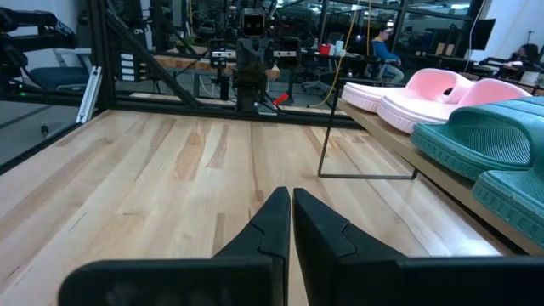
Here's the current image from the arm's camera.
Please tell me the depth of the point at (336, 19) as seen from the camera. (Unit: centimetres) Tell me briefly. Answer: That's 417.2 centimetres.
Please tell me the depth of the point at (235, 190) as seen from the camera. (Unit: centimetres) Tell me briefly. Answer: That's 43.5 centimetres.
Please tell me the depth of the point at (94, 255) as seen from the camera. (Unit: centimetres) Tell me briefly. Answer: That's 29.1 centimetres.
Please tell me the depth of the point at (118, 234) as seen from the camera. (Unit: centimetres) Tell me briefly. Answer: That's 32.2 centimetres.
Please tell me the depth of the point at (217, 191) as seen from the camera. (Unit: centimetres) Tell me briefly. Answer: That's 42.7 centimetres.
Please tell me the depth of the point at (473, 117) as seen from the camera. (Unit: centimetres) Tell me briefly. Answer: That's 25.7 centimetres.
For this image, determine the depth of the point at (410, 35). (Unit: centimetres) Tell me briefly. Answer: Somewhere near 423.6 centimetres.
